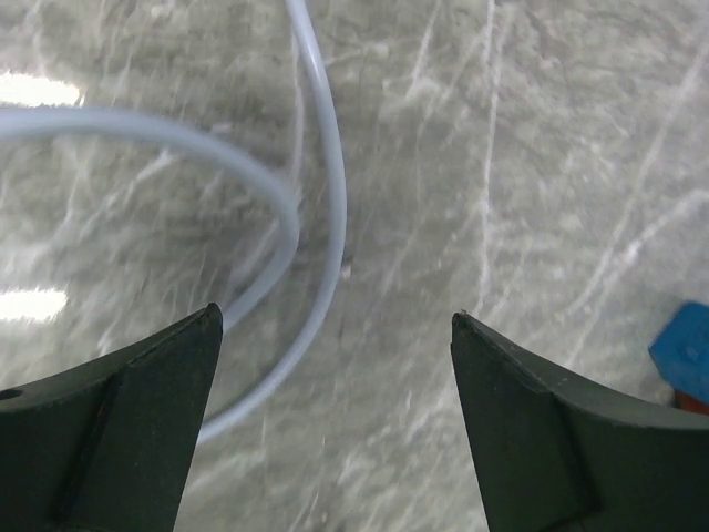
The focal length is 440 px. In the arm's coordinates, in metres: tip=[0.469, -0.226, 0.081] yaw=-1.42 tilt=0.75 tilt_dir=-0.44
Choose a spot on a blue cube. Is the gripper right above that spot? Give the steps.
Blue cube: pixel (680, 348)
Spot straight below the gripper: (279, 272)
Offset right in the picture ~ 0.328 m
Offset up in the picture ~ -0.099 m
Picture right, in the arm's axes = (cos(yaw), sin(yaw)) = (cos(-1.42), sin(-1.42)) = (0.150, -0.989)
Picture up, in the arm's axes = (-sin(yaw), cos(yaw)) = (0.989, 0.150)
Move = offset right * picture right + offset up * picture up = 0.328 * (0.150, -0.989) + (-0.099) * (0.989, 0.150) = (-0.049, -0.339) m
Target = tip + move = (0.469, -0.226) + (-0.049, -0.339) = (0.420, -0.565) m
Length of the move = sqrt((-0.049)**2 + (-0.339)**2) = 0.343 m
Lined up (within 0.02 m)? 0.343 >= 0.02, so no
